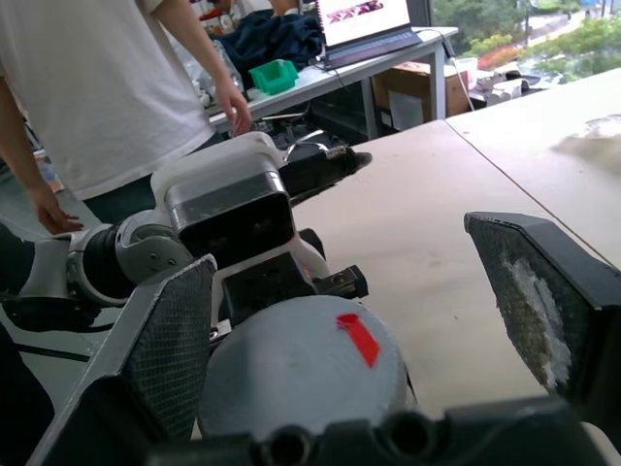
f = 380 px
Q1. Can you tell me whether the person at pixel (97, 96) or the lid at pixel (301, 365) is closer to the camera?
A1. lid

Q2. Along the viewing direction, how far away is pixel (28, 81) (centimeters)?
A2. 82.5

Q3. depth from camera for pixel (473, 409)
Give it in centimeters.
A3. 4.9

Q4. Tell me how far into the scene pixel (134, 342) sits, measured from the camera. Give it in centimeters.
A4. 6.4

